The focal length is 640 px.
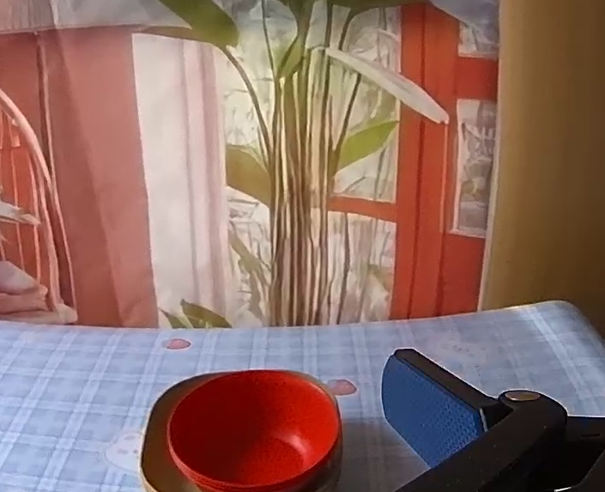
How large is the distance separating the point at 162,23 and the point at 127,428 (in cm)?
41.0

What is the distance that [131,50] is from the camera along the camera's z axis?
651 mm

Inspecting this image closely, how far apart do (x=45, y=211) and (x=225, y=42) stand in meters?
0.30

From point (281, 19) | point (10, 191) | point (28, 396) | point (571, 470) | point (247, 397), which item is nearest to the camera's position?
point (571, 470)

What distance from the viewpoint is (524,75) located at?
2.143 ft

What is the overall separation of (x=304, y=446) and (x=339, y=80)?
1.231 feet

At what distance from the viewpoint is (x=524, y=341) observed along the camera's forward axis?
655 mm

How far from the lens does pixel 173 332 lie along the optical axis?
686 millimetres

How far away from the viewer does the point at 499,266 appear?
0.73 m

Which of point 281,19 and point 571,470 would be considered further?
point 281,19

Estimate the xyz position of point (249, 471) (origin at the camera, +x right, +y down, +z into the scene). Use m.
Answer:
(-0.035, 0.169, 0.461)

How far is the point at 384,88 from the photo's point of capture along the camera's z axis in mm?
660

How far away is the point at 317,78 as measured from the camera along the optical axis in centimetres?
65.8

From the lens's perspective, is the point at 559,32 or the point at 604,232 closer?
the point at 559,32

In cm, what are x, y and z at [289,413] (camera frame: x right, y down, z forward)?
(-0.7, 12.7, 48.0)

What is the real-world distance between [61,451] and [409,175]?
0.45m

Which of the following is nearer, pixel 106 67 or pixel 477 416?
pixel 477 416

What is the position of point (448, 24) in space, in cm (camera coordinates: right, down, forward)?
(15.8, -22.4, 62.8)

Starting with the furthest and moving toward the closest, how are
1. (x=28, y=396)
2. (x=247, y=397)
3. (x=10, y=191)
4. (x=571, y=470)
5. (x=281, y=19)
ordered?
(x=10, y=191)
(x=281, y=19)
(x=28, y=396)
(x=247, y=397)
(x=571, y=470)

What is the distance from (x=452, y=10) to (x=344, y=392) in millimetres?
394

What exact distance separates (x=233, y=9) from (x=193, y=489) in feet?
1.53

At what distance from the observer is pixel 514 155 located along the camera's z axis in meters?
0.69

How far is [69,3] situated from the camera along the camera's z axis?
62.8 cm
